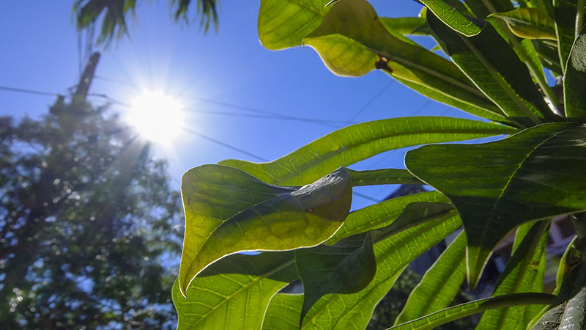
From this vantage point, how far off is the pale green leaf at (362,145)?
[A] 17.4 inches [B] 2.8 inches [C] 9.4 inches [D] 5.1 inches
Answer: [A]
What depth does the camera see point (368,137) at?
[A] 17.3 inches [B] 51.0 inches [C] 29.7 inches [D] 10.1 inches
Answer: [A]
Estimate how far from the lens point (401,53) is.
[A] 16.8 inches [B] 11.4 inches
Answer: [A]
